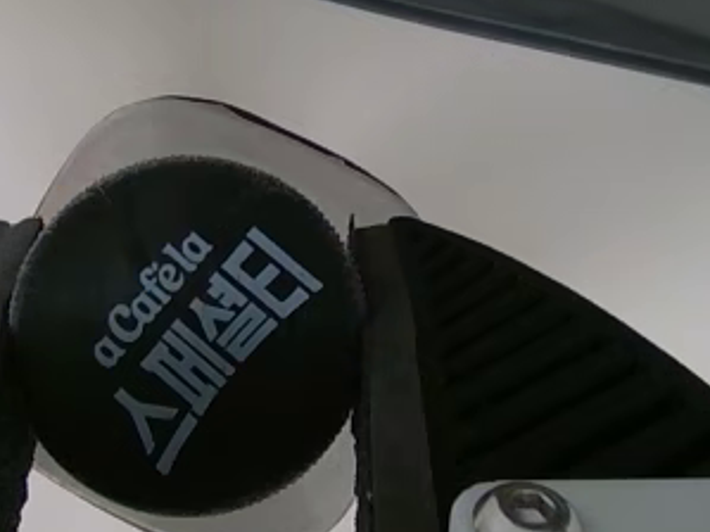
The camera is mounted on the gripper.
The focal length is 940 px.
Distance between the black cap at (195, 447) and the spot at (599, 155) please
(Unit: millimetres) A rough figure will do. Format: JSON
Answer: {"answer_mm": 283}
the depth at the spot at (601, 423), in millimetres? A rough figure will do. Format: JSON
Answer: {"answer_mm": 83}
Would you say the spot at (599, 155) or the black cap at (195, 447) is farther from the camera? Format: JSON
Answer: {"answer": "spot at (599, 155)"}
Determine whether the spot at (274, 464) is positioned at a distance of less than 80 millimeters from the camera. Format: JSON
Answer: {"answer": false}
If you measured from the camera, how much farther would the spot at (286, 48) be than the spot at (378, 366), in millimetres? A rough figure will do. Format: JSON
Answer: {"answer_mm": 251}
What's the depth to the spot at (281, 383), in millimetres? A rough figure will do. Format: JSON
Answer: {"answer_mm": 96}
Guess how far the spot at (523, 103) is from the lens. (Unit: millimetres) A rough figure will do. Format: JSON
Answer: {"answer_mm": 351}
